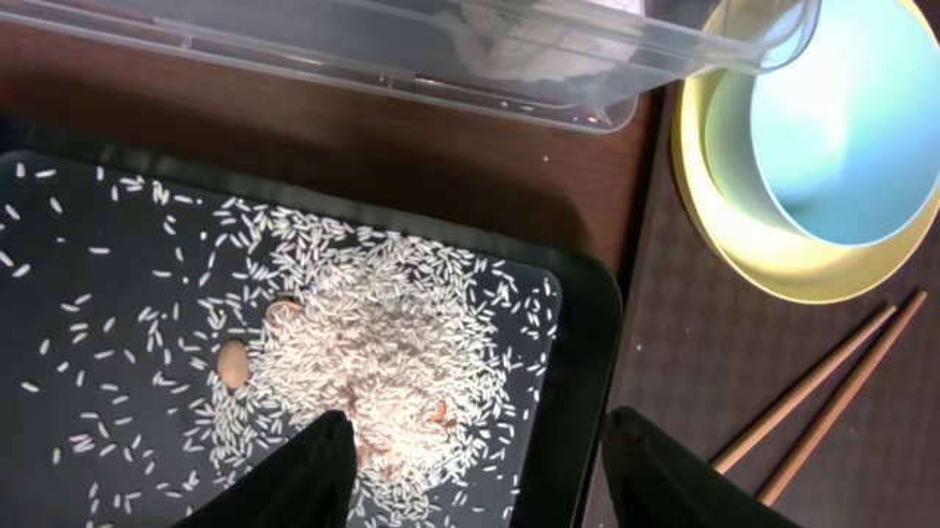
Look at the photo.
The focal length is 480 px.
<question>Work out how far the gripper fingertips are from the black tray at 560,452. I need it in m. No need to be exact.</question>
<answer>0.16</answer>
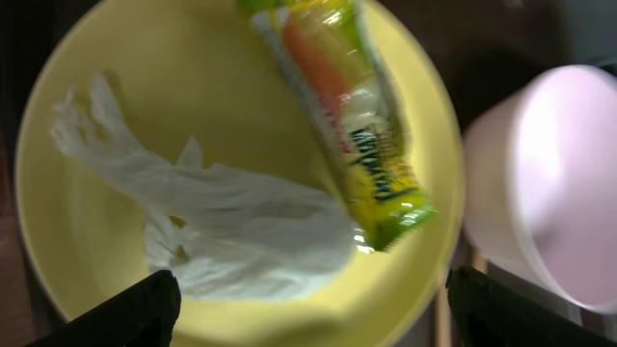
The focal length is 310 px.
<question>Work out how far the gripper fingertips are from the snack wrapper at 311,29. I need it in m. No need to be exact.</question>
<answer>0.11</answer>
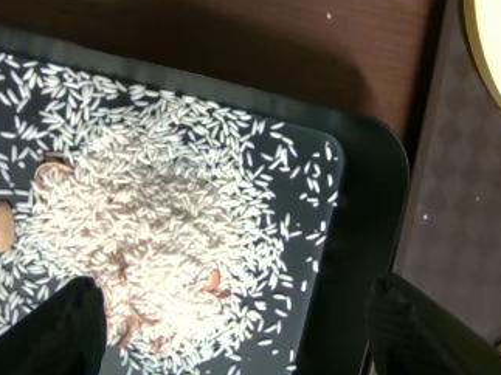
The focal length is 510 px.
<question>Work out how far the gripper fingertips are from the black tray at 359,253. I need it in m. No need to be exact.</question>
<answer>0.15</answer>
